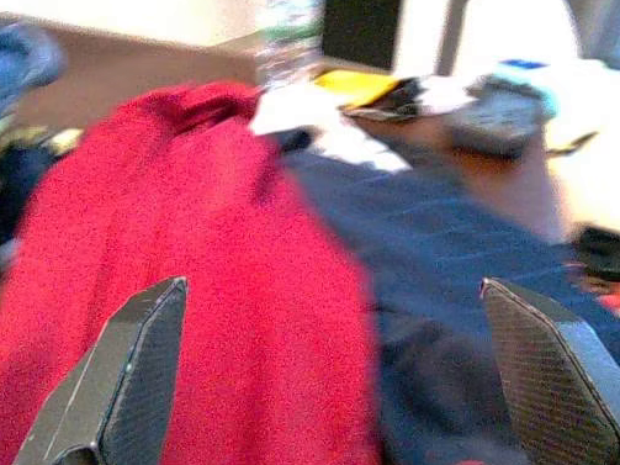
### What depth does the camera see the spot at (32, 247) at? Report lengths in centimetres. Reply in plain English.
From the lens, the spot at (32, 247) is about 25 centimetres away.

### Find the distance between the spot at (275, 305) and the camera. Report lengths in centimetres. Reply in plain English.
The spot at (275, 305) is at a depth of 22 centimetres.

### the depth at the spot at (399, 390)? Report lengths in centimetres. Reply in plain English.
The z-distance from the camera to the spot at (399, 390) is 24 centimetres.

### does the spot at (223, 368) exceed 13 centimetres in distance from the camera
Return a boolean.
true

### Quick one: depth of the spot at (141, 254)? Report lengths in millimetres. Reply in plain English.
The estimated depth of the spot at (141, 254) from the camera is 242 millimetres.

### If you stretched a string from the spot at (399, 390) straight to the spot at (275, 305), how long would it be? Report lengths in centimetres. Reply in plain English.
distance from the spot at (399, 390) to the spot at (275, 305) is roughly 7 centimetres

